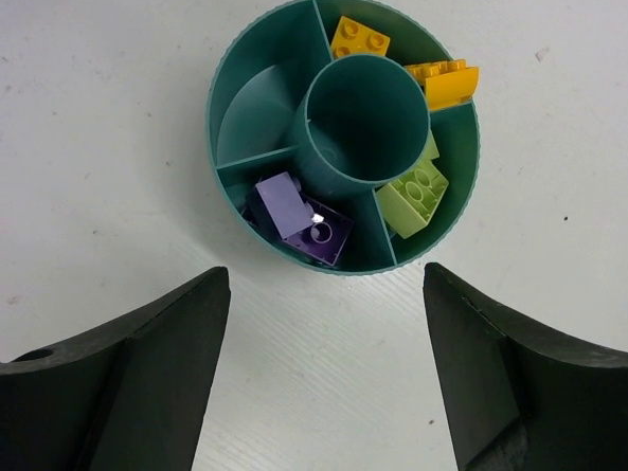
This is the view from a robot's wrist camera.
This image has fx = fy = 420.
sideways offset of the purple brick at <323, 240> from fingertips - left 0.5 centimeters
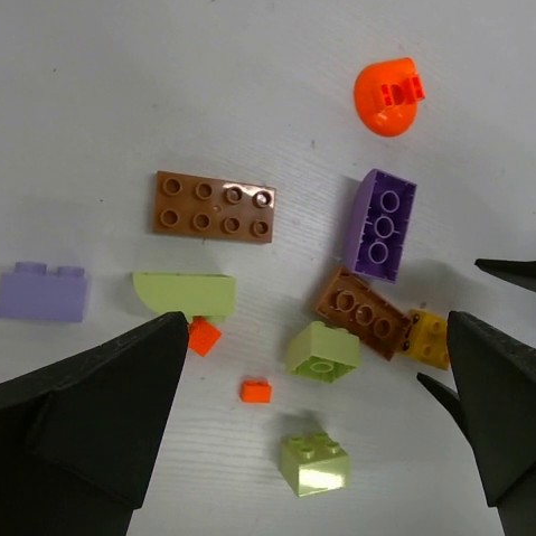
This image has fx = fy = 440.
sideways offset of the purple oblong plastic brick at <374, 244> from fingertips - right 3.2 centimeters
